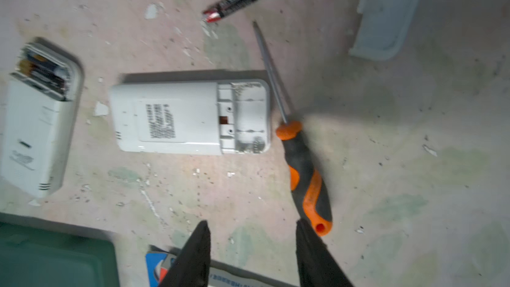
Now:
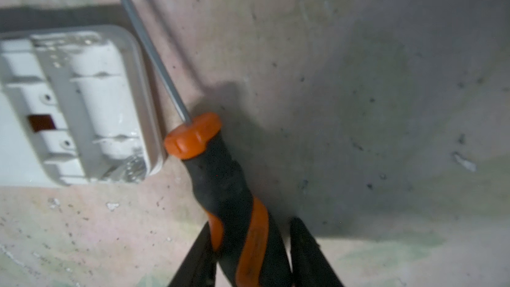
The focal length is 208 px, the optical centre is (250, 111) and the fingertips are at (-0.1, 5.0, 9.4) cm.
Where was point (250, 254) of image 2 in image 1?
[312, 191]
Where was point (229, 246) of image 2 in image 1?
[301, 186]
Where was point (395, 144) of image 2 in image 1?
[391, 139]
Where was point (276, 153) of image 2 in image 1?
[329, 143]
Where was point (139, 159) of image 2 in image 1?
[259, 142]
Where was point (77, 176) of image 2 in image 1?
[231, 148]
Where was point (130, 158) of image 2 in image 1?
[253, 142]
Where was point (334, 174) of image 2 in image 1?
[360, 156]
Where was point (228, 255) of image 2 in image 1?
[300, 191]
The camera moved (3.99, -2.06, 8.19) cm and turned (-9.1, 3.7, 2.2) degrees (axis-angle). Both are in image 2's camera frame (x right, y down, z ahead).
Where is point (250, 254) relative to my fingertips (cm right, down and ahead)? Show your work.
Match in image 1: (312, 191)
Lens distortion: small
With the camera's turn undone = (312, 191) rotated by (9.1, -3.7, -2.2) degrees = (297, 152)
Shift in y = 152 - 254 = -102 px
Pixels from centre = 152 - 111 = 41 px
Depth = (focal length * move down - pixels from centre * move ahead) / shift = (208 * (-2.06) - 41 * 8.19) / (-102) = (-428.48 - 335.79) / (-102) = -764.27 / (-102) = 7.5 cm
Right of the camera: about 0.0 cm
Down from the camera: about 4.8 cm
Offset = (right, down, depth) - fingertips = (0.0, 4.8, 7.5) - (-0.1, 5.0, 9.4) = (0.1, -0.2, -1.9) cm
Would the fingertips close on that exact spot? maybe
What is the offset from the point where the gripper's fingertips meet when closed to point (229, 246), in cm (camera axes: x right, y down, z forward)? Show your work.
Match in image 1: (301, 186)
Lens distortion: small
With the camera's turn undone = (301, 186) rotated by (9.1, -3.7, -2.2) degrees = (287, 148)
Shift in y = 148 - 246 = -98 px
Pixels from centre = 148 - 111 = 37 px
Depth = (focal length * move down - pixels from centre * move ahead) / shift = (208 * (-2.06) - 37 * 8.19) / (-98) = (-428.48 - 303.03) / (-98) = -731.51 / (-98) = 7.5 cm
Right of the camera: about -0.8 cm
Down from the camera: about 4.5 cm
Offset = (right, down, depth) - fingertips = (-0.8, 4.5, 7.5) - (-0.1, 5.0, 9.4) = (-0.7, -0.5, -1.9) cm
Would the fingertips close on that exact spot? maybe
